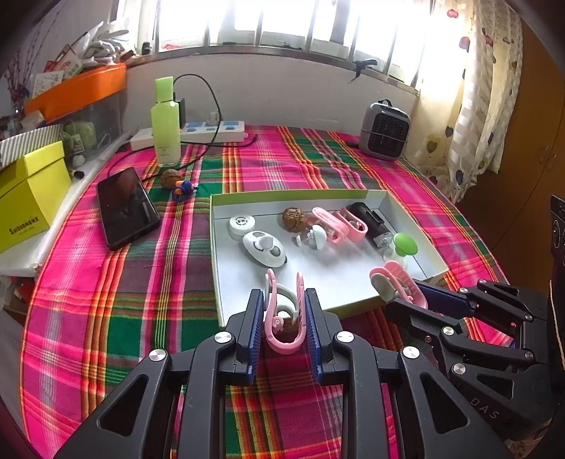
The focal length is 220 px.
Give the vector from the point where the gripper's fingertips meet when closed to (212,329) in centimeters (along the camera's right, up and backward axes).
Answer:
(-5.7, -3.8, -3.0)

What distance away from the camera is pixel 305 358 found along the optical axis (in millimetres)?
154

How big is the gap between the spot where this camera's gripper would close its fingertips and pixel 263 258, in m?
0.068

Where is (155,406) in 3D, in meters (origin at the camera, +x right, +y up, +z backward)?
(-0.037, -0.049, -0.041)

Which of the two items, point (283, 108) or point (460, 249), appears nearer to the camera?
point (460, 249)

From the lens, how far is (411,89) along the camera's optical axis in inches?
20.96

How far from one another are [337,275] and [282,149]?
0.974 ft

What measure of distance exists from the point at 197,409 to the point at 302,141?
494 millimetres

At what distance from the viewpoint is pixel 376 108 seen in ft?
1.248

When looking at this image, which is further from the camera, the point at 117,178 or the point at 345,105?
the point at 345,105

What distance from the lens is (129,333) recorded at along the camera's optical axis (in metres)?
0.141

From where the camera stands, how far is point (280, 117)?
0.563 metres

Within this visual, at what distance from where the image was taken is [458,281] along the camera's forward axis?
0.227m

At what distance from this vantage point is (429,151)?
60.7 centimetres

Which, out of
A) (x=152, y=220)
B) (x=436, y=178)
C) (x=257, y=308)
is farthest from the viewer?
(x=436, y=178)

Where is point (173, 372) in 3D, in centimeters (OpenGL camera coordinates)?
(-4.0, -4.8, -6.1)

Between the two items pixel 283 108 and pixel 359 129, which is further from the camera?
pixel 359 129

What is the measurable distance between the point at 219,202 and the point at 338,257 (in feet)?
0.467

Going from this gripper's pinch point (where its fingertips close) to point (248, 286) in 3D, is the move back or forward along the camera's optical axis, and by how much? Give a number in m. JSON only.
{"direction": "forward", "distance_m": 0.060}

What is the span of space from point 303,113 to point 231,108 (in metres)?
0.212

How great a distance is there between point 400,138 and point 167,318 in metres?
0.544

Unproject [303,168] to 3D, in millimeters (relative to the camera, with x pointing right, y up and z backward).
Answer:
(35, 118, -345)

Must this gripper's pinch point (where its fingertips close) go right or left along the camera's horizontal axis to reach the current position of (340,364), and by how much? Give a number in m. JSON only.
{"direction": "right", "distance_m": 0.021}

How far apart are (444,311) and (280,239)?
17.5cm

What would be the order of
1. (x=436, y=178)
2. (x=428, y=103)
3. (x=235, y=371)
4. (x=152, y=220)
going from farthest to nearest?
(x=436, y=178)
(x=428, y=103)
(x=152, y=220)
(x=235, y=371)

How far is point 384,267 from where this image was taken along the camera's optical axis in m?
0.146

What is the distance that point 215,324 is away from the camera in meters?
0.164
